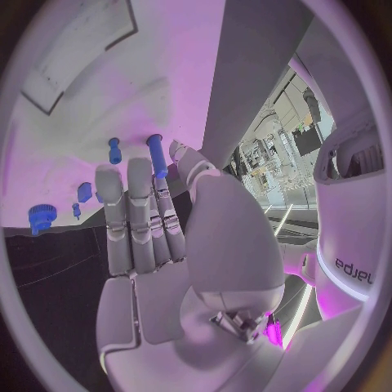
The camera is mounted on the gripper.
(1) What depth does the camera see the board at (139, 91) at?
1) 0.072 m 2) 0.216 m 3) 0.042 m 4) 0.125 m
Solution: 1
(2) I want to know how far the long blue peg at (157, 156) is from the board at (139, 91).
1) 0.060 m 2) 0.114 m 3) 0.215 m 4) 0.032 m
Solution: 1
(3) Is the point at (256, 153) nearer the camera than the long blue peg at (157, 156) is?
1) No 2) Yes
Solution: 1
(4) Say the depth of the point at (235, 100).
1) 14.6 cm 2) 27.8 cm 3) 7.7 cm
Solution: 1
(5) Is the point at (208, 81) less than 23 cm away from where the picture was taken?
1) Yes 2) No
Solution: 1
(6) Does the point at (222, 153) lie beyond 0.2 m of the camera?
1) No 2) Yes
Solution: 2
